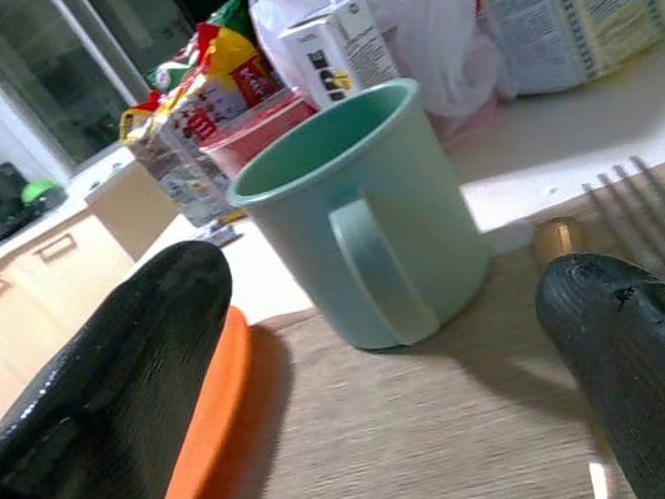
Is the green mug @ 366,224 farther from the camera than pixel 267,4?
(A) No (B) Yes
A
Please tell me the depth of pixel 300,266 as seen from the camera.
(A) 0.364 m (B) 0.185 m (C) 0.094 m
B
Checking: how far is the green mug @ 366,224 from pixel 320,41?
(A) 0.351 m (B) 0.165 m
B
